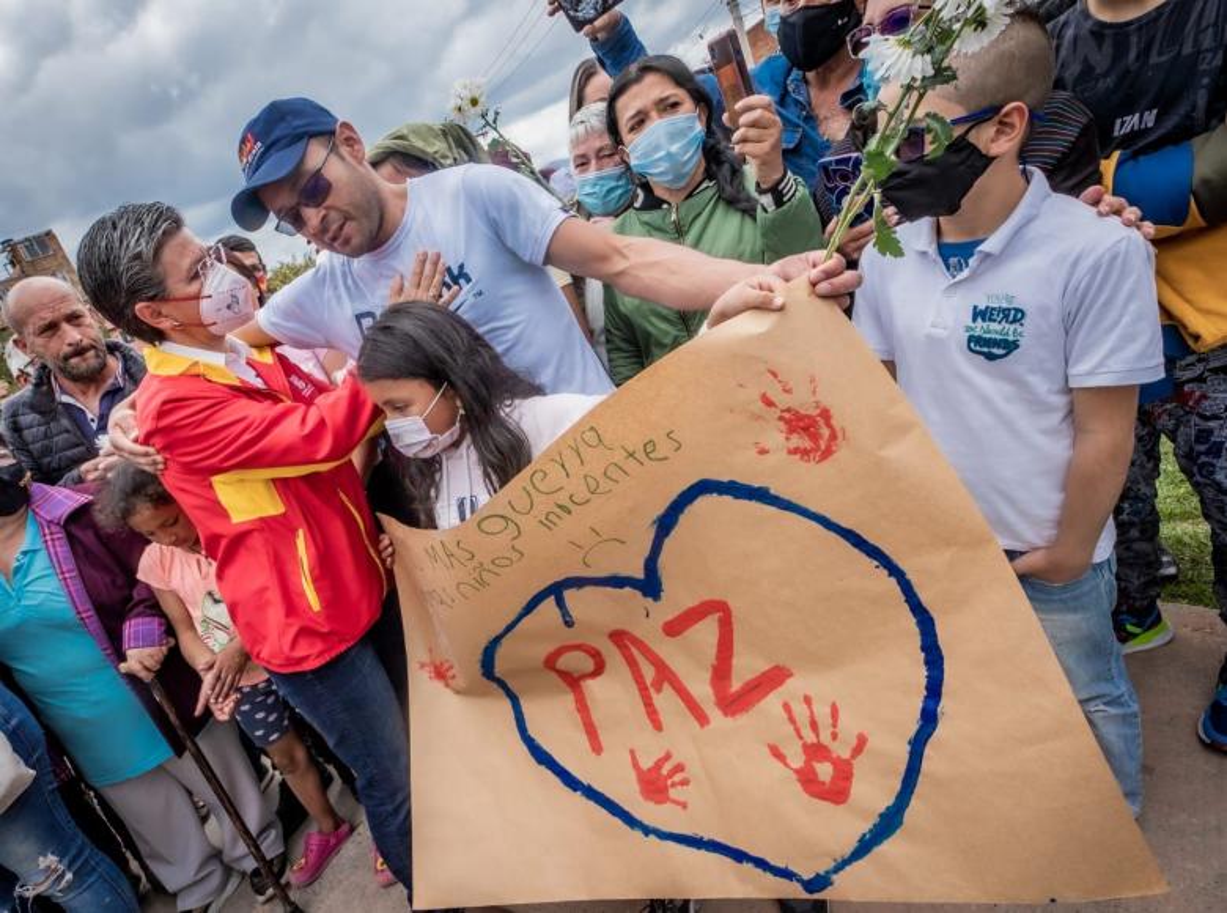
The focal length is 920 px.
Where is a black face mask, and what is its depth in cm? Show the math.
Location: (936, 181)
Edge pixels: (891, 203), (990, 156)
Size in the image = √((990 − 891)² + (203 − 156)²) = 110 px
Real size ≈ 12.4 cm
Depth = focal length × real size / size in the image = 920 × 12.4 / 110 = 103.7 cm
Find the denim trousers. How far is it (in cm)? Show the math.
Location: (1094, 666)
Edge pixels: (1015, 556), (1141, 808)
Size in the image = √((1141 − 1015)² + (808 − 556)²) = 282 px
Real size ≈ 36.4 cm
Depth = focal length × real size / size in the image = 920 × 36.4 / 282 = 118.8 cm
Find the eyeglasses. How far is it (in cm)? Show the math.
Location: (913, 133)
Edge pixels: (850, 134), (999, 112)
Size in the image = √((999 − 850)² + (134 − 112)²) = 151 px
Real size ≈ 17.2 cm
Depth = focal length × real size / size in the image = 920 × 17.2 / 151 = 104.8 cm
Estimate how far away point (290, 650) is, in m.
1.369
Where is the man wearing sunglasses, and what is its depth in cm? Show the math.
Location: (467, 241)
Edge pixels: (236, 203), (845, 293)
Size in the image = √((845 − 236)² + (293 − 203)²) = 616 px
Real size ≈ 92.0 cm
Depth = focal length × real size / size in the image = 920 × 92.0 / 616 = 137.4 cm
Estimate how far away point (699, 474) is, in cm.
91.2
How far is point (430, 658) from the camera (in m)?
1.189
